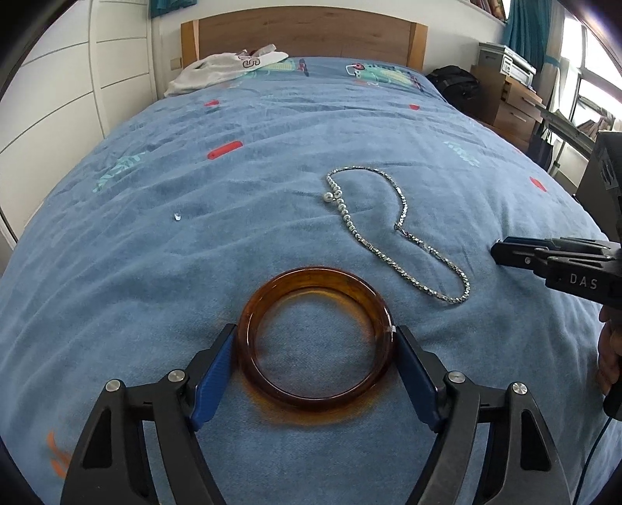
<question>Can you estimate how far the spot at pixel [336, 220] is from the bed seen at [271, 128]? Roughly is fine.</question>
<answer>8 inches</answer>
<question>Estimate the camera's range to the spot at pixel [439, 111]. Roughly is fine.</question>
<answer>21 inches</answer>
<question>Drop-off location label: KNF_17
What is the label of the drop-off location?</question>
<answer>KNF_17</answer>
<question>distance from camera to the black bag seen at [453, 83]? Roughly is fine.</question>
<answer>39 inches</answer>
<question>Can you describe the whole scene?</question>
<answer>This is a bedroom with a wooden-headboard bed covered in blue bedding, and a white garment lies near the headboard. In the foreground a black gripper with blue pads holds a shiny brown ring, and another black gripper reaches in from the right. White panelled doors stand on the left, and a wooden cabinet and a bright window are on the right.</answer>
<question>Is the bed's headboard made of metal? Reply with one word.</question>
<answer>Wooden</answer>
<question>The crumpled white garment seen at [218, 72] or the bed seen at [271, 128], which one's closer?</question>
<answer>The bed</answer>
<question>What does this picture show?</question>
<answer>A gripper holds a brown translucent ring over a bed with blue bedding, where a silver beaded chain is lying.</answer>
